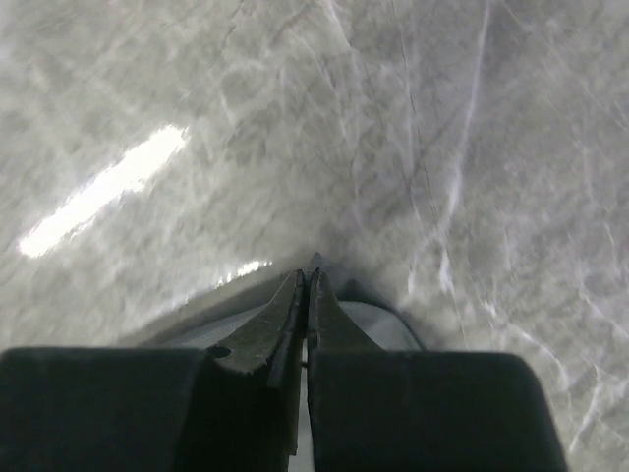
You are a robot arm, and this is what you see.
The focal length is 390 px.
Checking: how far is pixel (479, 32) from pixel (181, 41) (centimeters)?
10.6 cm
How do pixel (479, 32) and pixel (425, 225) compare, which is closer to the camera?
pixel (479, 32)
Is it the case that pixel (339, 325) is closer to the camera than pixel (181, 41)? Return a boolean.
true
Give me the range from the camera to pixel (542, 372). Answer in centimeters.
20.7 cm
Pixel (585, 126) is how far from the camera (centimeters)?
15.7 cm
